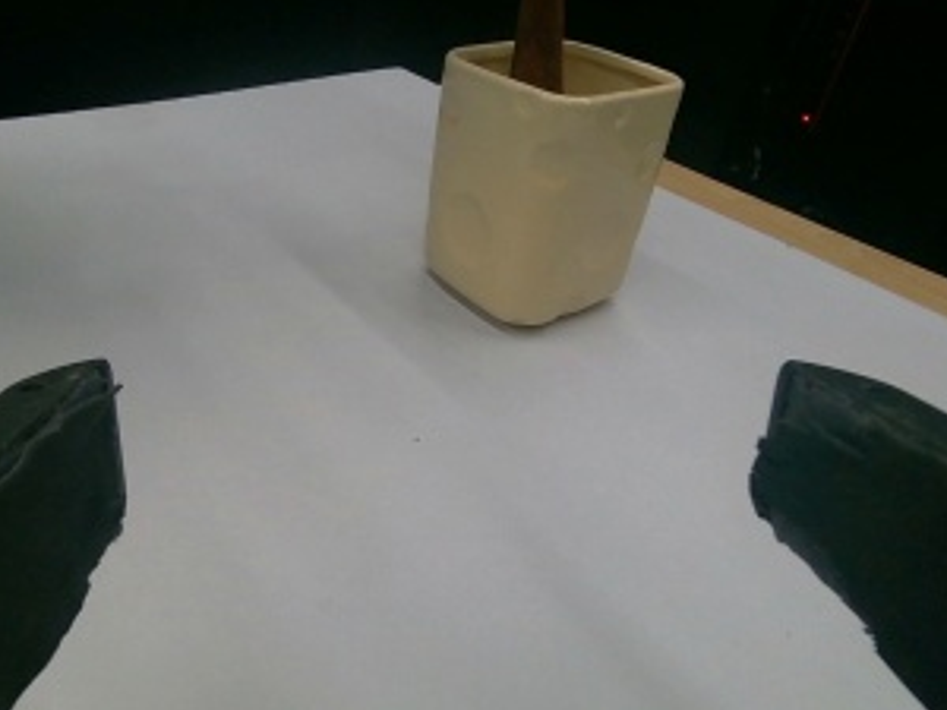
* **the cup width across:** 0.094 m
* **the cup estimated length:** 0.137 m
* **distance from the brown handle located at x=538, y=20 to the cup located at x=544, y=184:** 0.074 m
